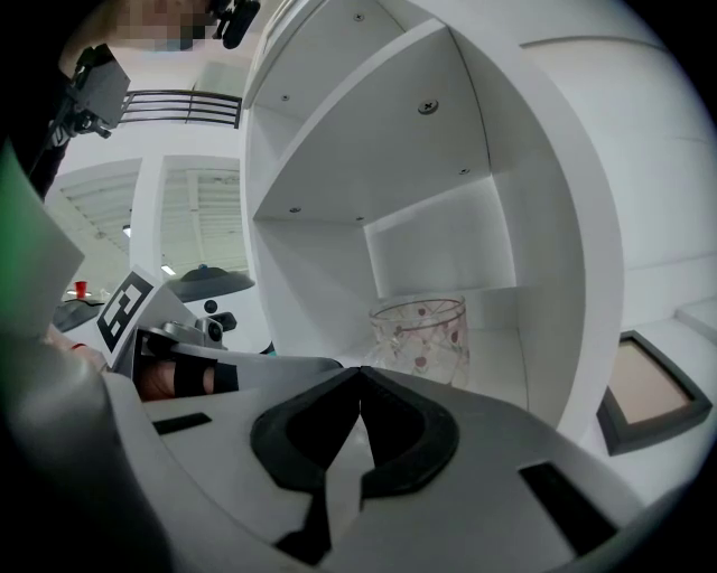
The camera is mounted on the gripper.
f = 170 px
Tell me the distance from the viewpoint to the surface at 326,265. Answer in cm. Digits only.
28
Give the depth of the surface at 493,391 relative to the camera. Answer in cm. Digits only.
12
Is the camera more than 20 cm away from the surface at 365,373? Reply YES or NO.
NO
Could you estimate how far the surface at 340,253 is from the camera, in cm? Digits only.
31
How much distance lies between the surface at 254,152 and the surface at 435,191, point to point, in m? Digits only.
0.29
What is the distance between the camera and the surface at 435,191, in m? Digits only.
0.24
